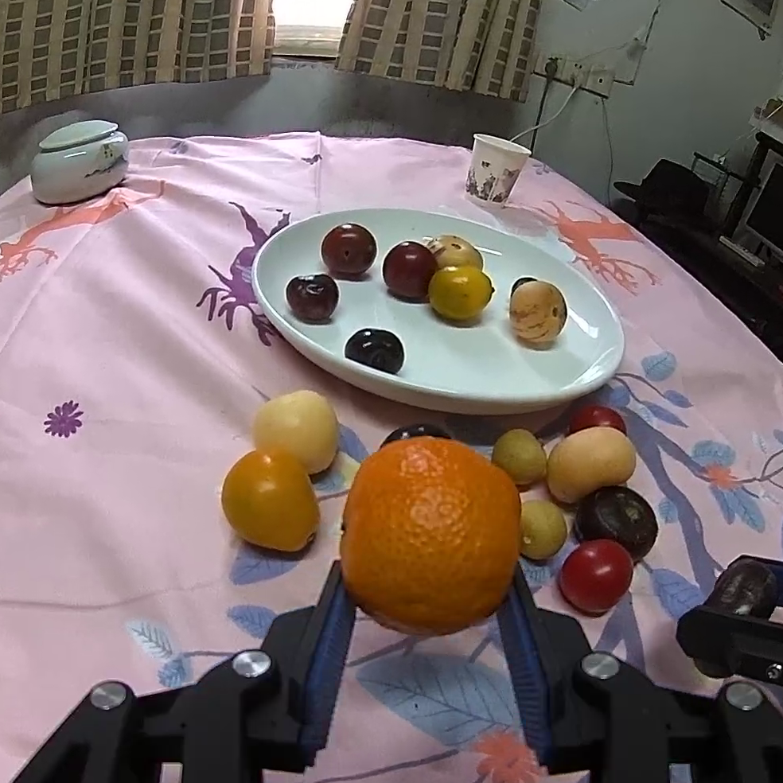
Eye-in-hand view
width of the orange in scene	39 mm.
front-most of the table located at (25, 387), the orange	The orange.
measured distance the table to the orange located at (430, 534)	272 mm.
